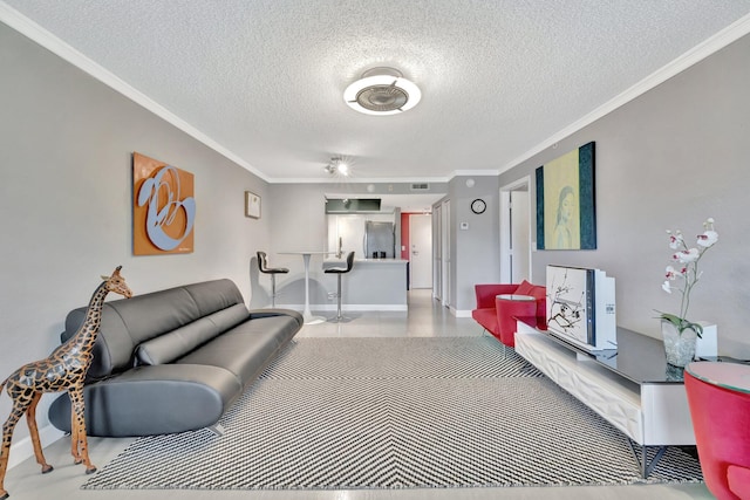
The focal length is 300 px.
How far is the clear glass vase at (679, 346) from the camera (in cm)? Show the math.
Edge pixels: (672, 323), (672, 365)
Real span ≈ 23.2 cm
Span in the image = 365 - 323 = 42 px
Depth = focal length · real span / span in the image = 300 · 23.2 / 42 = 165.7 cm
